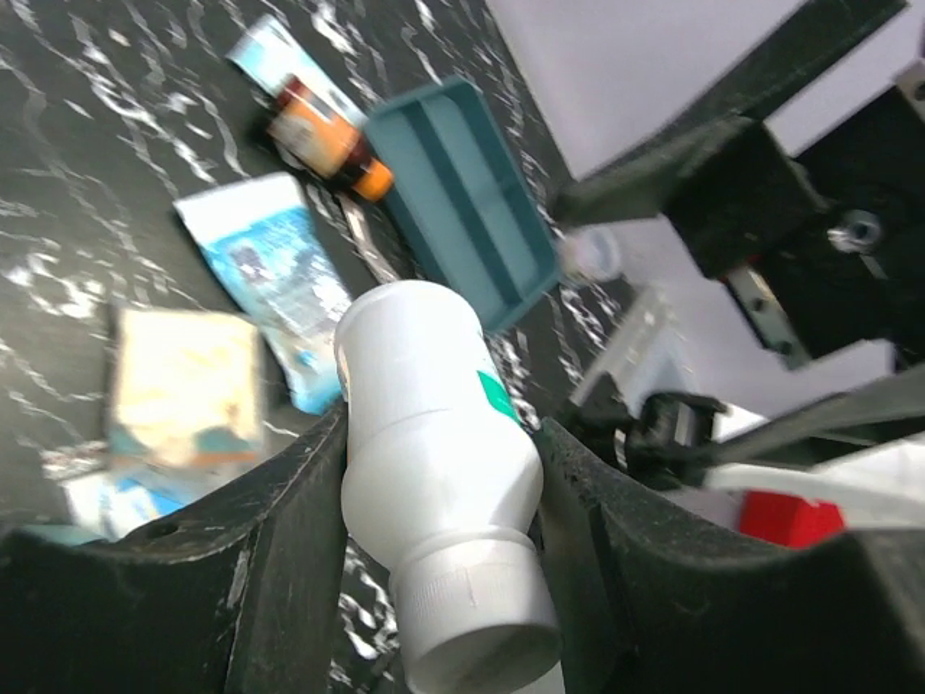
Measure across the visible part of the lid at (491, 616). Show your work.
Real span ≈ 2.7 cm
Opposite edges: (399, 630), (552, 607)
Span in the image = √((552 - 399)² + (630 - 607)²) = 155 px
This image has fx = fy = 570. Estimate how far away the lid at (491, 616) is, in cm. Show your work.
Distance from the camera = focal length · real span / span in the image = 570 · 2.7 / 155 = 9.9 cm
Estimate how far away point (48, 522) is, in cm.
29.0
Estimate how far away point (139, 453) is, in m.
0.310
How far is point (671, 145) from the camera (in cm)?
18.7
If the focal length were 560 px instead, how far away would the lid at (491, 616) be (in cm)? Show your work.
Distance from the camera = focal length · real span / span in the image = 560 · 2.7 / 155 = 9.8 cm
